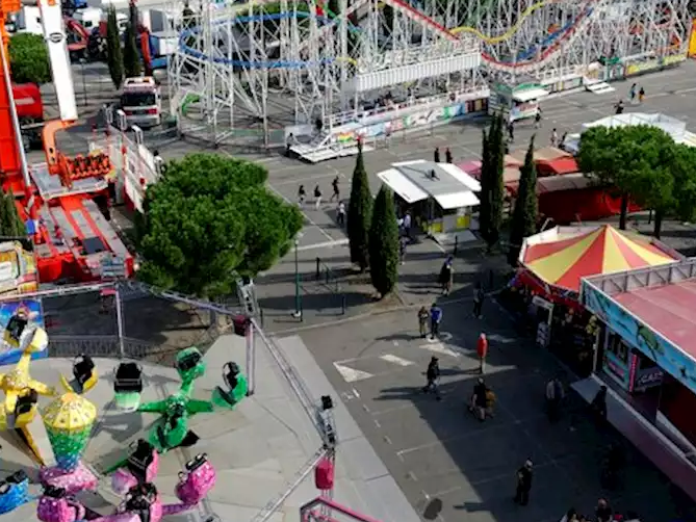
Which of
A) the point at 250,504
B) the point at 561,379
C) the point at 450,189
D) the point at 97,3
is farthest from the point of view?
the point at 97,3

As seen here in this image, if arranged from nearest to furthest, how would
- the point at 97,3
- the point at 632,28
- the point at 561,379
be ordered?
the point at 561,379
the point at 632,28
the point at 97,3

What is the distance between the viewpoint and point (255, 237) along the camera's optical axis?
27.1m

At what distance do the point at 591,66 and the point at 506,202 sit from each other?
23743mm

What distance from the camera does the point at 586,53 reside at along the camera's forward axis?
2227 inches

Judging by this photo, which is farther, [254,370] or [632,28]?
[632,28]

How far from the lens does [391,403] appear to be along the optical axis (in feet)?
83.8

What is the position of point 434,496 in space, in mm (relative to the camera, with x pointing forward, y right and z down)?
(22075, 1939, 5303)

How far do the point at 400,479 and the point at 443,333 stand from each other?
717cm

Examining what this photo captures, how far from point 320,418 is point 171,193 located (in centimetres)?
1068

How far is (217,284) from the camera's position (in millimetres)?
26709

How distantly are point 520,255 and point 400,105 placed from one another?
2010 cm

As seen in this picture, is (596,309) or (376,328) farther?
(376,328)

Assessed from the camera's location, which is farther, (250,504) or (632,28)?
(632,28)

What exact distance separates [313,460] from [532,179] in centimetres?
1585

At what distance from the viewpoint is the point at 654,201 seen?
3130 centimetres

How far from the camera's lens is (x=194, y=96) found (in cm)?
4975

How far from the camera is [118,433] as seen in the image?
24.2 m

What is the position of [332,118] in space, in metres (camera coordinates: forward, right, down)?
(45.98, -0.75, -6.87)

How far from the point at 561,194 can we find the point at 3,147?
20.2 metres

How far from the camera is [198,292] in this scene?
26.9 metres

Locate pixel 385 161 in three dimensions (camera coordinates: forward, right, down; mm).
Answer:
(43583, 1690, -4510)

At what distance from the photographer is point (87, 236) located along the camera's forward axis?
32.7 metres
